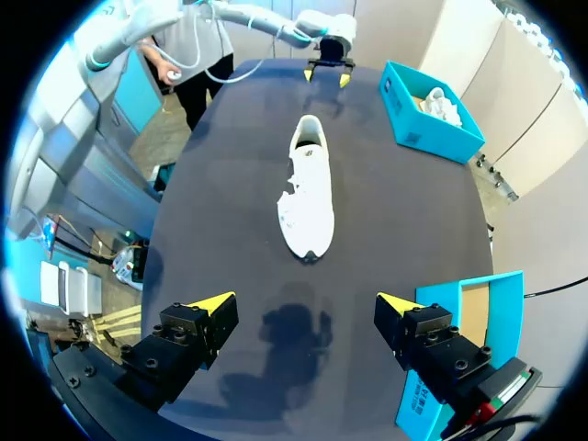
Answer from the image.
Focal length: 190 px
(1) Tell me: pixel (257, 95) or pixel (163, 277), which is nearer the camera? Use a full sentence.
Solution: Comparing pixel (257, 95) and pixel (163, 277), the smaller distance from the camera belongs to pixel (163, 277).
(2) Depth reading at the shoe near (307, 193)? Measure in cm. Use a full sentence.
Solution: From the viewpoint of this photo, the shoe near (307, 193) is 33.5 cm away.
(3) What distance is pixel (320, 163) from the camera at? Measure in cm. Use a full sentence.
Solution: Pixel (320, 163) is at a depth of 34.3 cm.
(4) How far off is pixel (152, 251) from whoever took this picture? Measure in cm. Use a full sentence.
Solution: The depth of pixel (152, 251) is 36.5 cm.
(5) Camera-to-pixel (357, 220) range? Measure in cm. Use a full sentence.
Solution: Measured from the camera, pixel (357, 220) is 41.3 cm away.
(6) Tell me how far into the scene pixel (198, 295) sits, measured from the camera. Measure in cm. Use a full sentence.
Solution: Pixel (198, 295) lies at roughly 34.4 cm from the camera.
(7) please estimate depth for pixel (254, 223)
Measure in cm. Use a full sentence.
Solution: In camera coordinates, pixel (254, 223) has a depth of 40.1 cm.
